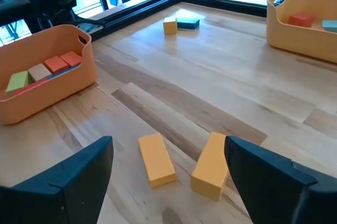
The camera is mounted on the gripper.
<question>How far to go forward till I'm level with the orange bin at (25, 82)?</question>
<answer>Roughly 272 mm ahead of the tips.</answer>
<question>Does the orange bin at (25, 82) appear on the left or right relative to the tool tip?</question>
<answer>Left, judging by the image.</answer>
